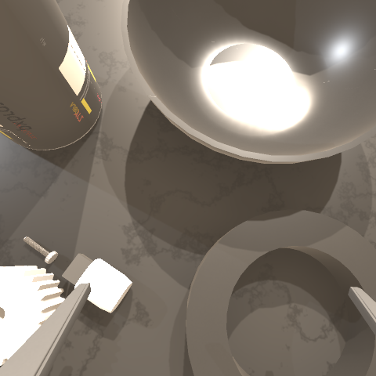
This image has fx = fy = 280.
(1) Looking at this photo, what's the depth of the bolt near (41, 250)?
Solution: It's roughly 16.1 centimetres from the lens.
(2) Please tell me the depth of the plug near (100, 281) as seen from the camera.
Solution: 14.8 centimetres.
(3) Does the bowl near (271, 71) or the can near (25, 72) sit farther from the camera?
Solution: The bowl is deeper.
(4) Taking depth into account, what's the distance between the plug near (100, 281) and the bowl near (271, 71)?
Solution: My estimate is 17.5 centimetres.
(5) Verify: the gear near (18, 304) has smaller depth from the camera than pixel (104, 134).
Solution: yes
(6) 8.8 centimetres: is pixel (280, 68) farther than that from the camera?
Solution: yes
